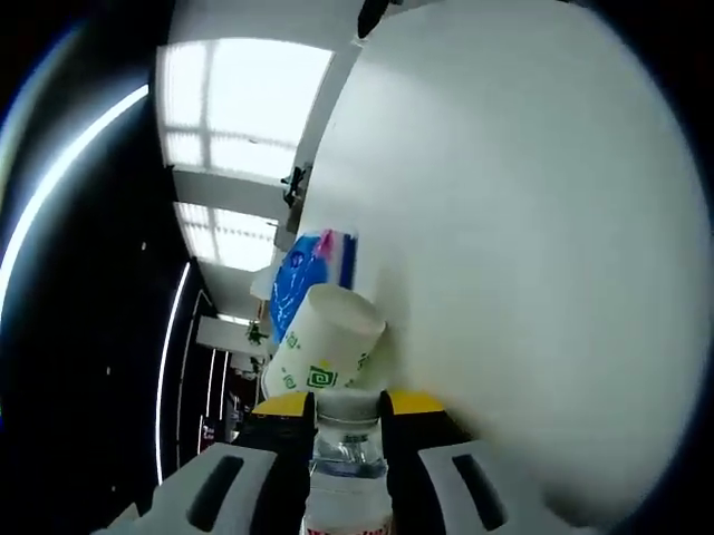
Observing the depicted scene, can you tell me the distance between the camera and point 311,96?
68.04 inches

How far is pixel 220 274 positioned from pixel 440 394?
6.11 meters

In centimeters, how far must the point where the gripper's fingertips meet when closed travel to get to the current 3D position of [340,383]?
1.5

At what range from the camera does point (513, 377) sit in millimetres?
66

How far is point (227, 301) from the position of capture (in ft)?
19.50

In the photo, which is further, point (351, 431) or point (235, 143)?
point (235, 143)

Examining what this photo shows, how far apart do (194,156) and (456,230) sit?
348.7 cm

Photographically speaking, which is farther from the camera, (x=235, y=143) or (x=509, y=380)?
(x=235, y=143)

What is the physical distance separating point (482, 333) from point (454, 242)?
50mm

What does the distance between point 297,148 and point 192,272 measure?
166.67 inches

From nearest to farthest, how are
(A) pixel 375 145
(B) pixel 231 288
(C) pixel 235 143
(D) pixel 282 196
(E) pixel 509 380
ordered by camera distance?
(E) pixel 509 380 → (A) pixel 375 145 → (C) pixel 235 143 → (D) pixel 282 196 → (B) pixel 231 288

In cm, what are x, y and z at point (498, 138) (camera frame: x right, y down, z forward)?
(7.2, -7.2, 8.6)

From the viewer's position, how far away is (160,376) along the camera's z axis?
2.84 metres

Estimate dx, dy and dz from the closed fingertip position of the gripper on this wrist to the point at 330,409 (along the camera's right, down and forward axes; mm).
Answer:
(-8, 8, -27)

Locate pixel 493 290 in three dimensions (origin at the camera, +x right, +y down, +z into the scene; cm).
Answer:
(5.7, 0.4, 8.5)

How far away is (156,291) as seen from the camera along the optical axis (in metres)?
3.10

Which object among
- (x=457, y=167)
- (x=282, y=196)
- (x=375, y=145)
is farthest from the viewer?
(x=282, y=196)

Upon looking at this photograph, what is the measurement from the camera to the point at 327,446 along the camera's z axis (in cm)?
9.6

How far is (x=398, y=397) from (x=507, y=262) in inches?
2.85

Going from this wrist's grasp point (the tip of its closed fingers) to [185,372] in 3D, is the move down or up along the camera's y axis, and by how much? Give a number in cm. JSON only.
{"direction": "down", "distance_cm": 200.5}

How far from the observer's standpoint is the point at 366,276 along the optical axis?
8.41 inches

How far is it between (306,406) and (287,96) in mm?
2546

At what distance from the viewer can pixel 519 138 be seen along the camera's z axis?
73 mm

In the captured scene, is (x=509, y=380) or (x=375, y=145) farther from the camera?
(x=375, y=145)

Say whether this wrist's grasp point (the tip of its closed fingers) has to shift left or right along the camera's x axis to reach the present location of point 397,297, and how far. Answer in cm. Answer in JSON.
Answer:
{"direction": "right", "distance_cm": 3.2}

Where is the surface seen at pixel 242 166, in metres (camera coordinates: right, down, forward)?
(-1.437, -1.489, 2.561)

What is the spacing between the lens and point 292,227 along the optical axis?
2.82 metres
